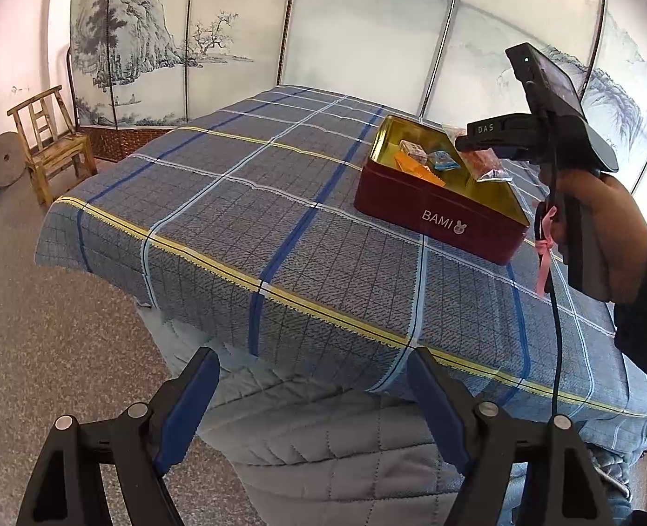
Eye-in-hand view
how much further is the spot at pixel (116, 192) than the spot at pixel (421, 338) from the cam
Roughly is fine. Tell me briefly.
Just about 5 cm.
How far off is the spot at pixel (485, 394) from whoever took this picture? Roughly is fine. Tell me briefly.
18 cm, roughly.
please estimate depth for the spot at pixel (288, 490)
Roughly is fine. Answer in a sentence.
It's roughly 25 cm from the lens.
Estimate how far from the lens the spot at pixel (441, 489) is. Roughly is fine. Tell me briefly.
About 14 cm from the camera.
